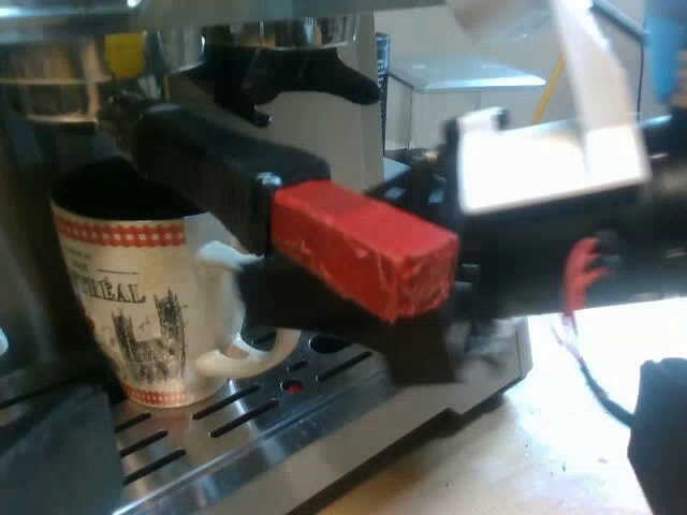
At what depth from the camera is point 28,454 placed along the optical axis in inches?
3.62

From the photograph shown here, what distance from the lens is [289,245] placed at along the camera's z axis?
0.543 feet

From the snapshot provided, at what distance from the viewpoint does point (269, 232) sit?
17.1cm

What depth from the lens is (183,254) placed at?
0.26 meters

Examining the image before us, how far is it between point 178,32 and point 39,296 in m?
0.17

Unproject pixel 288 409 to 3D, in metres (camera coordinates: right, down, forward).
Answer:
(-0.030, 0.063, 0.304)

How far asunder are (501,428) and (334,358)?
0.11 m

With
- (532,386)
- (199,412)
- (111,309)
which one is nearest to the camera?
(111,309)

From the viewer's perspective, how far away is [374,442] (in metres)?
0.32

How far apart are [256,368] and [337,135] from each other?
8.08 inches

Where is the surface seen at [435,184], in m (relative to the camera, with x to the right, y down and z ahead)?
(0.027, -0.029, 0.213)

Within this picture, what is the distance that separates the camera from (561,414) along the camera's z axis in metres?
0.39

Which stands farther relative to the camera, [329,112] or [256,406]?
[329,112]

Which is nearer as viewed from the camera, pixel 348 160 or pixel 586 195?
pixel 586 195

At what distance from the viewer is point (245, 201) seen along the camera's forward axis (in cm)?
17.2

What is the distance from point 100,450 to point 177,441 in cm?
17.8

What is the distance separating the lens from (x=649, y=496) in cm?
11.4

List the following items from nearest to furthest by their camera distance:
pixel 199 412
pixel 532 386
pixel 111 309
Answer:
pixel 111 309, pixel 199 412, pixel 532 386

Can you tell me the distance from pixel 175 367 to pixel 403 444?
143mm

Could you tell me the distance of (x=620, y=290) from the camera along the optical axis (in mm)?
192

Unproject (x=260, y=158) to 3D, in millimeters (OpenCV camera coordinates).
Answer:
(-25, -31, 177)

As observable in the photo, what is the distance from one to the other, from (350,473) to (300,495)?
0.05 meters

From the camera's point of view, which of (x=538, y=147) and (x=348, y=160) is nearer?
(x=538, y=147)
